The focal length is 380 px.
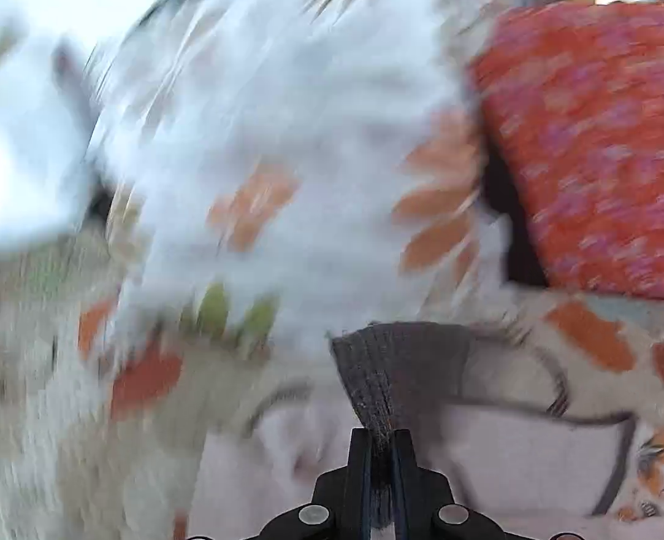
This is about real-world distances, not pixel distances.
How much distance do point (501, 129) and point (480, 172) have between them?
0.059 meters

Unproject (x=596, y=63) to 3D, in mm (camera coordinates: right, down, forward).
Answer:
(222, -201, 239)

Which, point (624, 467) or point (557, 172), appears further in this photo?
point (557, 172)

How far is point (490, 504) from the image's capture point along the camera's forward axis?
194 millimetres

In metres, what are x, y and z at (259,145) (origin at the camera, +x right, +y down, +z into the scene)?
(-0.059, -0.102, 0.291)

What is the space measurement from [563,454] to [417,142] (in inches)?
10.16

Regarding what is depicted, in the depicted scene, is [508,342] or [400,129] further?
[508,342]

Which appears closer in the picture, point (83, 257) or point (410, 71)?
point (410, 71)

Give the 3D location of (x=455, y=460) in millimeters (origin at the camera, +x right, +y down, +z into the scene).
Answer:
(84, 130, 226)

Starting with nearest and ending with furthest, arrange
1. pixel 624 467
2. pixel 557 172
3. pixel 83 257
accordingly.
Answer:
1. pixel 624 467
2. pixel 557 172
3. pixel 83 257

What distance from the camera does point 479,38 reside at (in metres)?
0.264

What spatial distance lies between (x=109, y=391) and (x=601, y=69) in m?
0.548

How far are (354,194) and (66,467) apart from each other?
1.142 feet

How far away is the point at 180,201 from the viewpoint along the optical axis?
32.2 centimetres

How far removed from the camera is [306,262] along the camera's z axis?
30.2 centimetres

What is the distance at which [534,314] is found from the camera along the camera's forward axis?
0.327 meters

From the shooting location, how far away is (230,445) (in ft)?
0.822

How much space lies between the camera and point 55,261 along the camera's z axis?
48.9 cm

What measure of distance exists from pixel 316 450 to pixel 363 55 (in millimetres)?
292

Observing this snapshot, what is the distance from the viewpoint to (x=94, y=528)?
20.7 centimetres

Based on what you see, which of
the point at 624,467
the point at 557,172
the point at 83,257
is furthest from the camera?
the point at 83,257

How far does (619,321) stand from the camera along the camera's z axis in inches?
12.22

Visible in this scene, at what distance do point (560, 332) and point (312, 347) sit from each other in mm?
233
